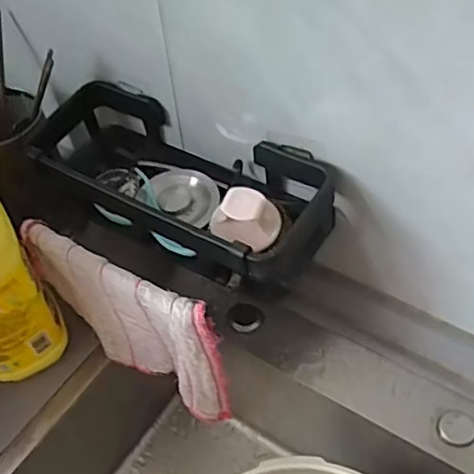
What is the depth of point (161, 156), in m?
0.549
